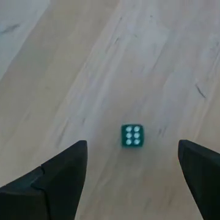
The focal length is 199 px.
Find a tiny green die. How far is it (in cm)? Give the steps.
Position in the image: (132, 134)
Edge pixels: (121, 135), (143, 135)
Size in pixels = 143 - 121 = 22 px
Real size ~ 1.4 cm
Distance = focal length * real size / size in pixels = 199 * 1.4 / 22 = 12.7 cm
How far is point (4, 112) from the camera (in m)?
0.134
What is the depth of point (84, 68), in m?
0.141
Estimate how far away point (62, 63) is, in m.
0.142
